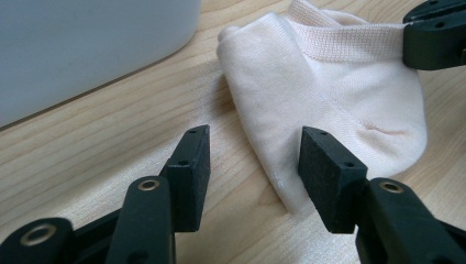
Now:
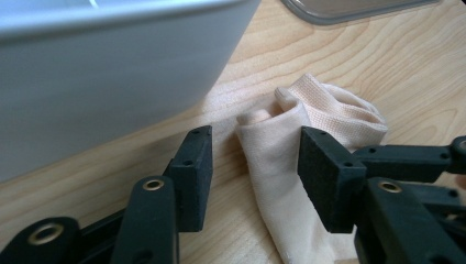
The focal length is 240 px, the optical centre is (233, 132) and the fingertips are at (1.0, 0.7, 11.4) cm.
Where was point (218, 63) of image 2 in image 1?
out of view
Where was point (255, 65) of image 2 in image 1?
[244, 8]
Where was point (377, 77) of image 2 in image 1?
[388, 4]
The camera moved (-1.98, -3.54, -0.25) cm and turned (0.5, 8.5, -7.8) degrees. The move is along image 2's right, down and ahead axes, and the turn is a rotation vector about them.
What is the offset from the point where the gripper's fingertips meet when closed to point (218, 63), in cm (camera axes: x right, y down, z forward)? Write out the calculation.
In image 1: out of view, so can't triangulate
Depth by eye ~ 9.5 cm
Right of the camera = (x - centre x) * depth / focal length = (218 - 233) * 9.5 / 240 = -0.6 cm
Down from the camera = (y - centre y) * depth / focal length = (63 - 132) * 9.5 / 240 = -2.7 cm
From the fingertips = (right, down, depth) - fingertips = (-0.6, -2.7, 9.5) - (1.0, 0.7, 11.4) = (-1.6, -3.4, -1.9) cm
Would the fingertips close on that exact spot? no
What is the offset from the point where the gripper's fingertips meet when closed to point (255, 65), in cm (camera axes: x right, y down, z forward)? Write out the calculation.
In image 1: (244, 8)
Lens distortion: small
Corrected for the turn = (244, 8) rotated by (-0.5, -8.5, 7.8) degrees = (225, 11)
Parallax in y = 11 - 65 = -54 px
Pixels from centre = 11 - 132 = -121 px
Depth = (focal length * move down - pixels from centre * move ahead) / parallax = (240 * (-3.54) - (-121) * (-0.25)) / (-54) = (-849.6 - 30.25) / (-54) = -879.85 / (-54) = 16.3 cm
Right of the camera = (x - centre x) * depth / focal length = (255 - 233) * 16.3 / 240 = 1.5 cm
Down from the camera = (y - centre y) * depth / focal length = (65 - 132) * 16.3 / 240 = -4.6 cm
From the fingertips = (right, down, depth) - fingertips = (1.5, -4.6, 16.3) - (1.0, 0.7, 11.4) = (0.5, -5.3, 4.9) cm
Would the fingertips close on that exact spot? no
